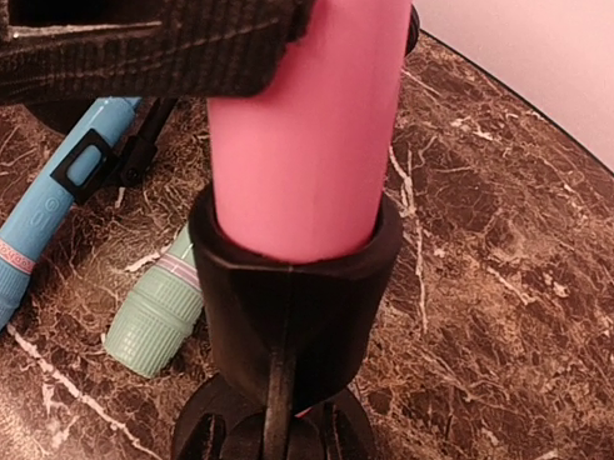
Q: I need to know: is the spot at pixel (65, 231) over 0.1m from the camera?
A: yes
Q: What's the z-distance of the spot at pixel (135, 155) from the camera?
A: 0.299m
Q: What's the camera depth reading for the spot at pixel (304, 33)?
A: 0.050m
